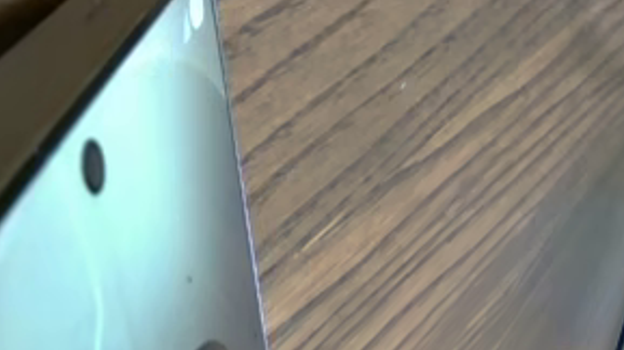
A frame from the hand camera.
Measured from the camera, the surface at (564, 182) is 23.2cm away.
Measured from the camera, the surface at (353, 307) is 13.8cm away.
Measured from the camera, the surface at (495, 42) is 15.8cm away.
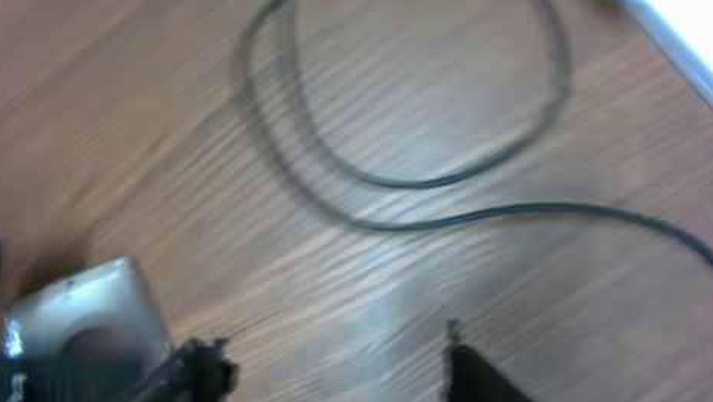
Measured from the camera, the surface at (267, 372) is 31.3cm away.
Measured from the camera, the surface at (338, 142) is 32.2cm away.
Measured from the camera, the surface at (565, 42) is 30.5cm away.
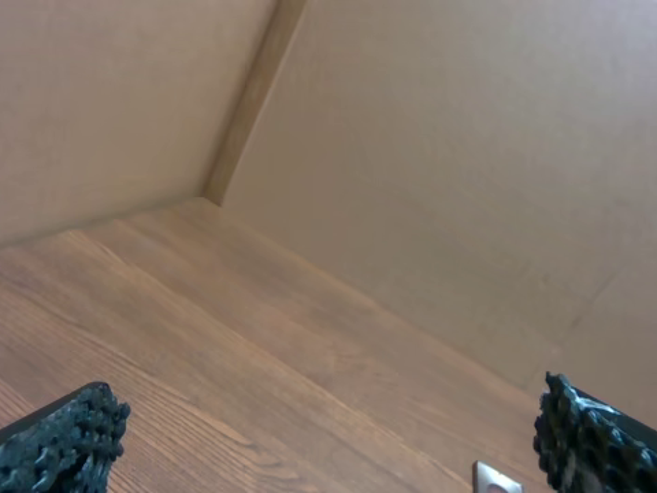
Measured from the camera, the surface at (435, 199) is 93.2cm away.
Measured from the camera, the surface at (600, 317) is 88.7cm away.
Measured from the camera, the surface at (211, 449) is 51.0cm away.
